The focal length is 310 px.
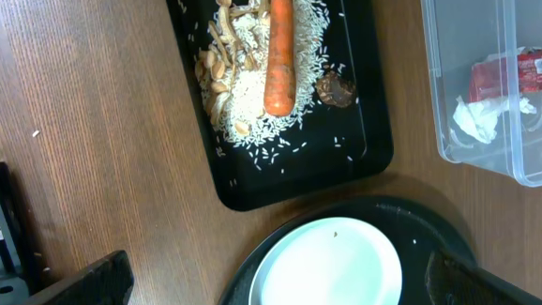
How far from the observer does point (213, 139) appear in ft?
1.033

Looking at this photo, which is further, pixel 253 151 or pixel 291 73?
pixel 253 151

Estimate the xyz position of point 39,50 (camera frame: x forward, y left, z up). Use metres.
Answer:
(0.278, 0.205, 0.091)

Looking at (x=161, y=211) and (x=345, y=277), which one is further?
(x=345, y=277)

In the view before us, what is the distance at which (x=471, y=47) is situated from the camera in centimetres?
30.5

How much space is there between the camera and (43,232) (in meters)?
0.296

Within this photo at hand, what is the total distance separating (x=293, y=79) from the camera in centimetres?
28.6

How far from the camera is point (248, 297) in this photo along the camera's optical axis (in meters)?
0.339

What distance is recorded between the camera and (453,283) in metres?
0.079

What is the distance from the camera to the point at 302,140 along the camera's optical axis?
0.333 metres

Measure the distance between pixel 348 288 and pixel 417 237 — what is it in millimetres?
109

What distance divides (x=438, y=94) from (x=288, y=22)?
204 mm

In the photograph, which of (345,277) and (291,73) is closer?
(291,73)

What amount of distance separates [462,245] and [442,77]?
0.722ft

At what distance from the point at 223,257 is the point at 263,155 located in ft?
0.398

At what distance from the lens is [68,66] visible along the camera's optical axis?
28.3cm

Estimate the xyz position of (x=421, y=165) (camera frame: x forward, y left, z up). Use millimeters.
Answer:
(369, -187, -16)

